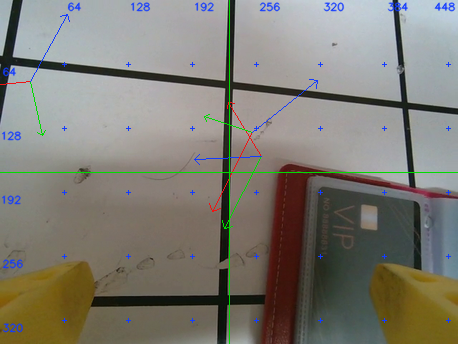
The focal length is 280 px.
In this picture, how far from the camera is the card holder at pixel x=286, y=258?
approx. 123 mm

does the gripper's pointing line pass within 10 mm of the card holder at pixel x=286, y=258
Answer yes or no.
no

